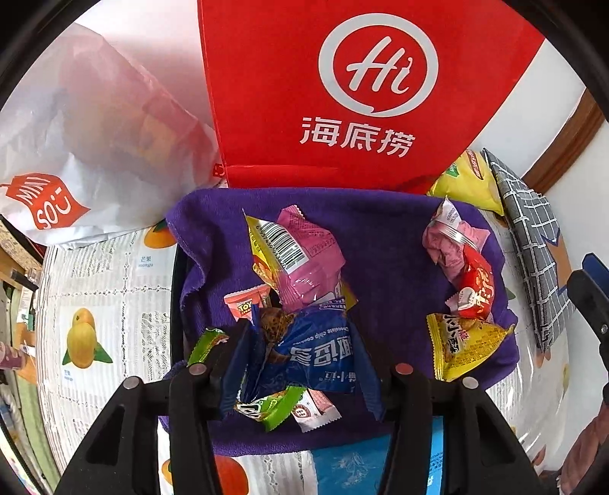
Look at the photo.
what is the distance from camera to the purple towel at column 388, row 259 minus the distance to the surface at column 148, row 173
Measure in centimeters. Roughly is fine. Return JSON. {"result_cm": 7}
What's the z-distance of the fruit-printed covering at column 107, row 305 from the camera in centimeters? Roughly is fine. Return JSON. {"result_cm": 17}
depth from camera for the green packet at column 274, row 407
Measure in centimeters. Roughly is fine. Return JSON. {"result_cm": 13}
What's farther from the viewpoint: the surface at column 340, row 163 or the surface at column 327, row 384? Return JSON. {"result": "surface at column 340, row 163"}
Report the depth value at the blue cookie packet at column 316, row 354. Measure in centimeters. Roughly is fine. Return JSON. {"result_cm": 10}
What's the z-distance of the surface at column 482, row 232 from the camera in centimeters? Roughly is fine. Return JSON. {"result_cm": 19}
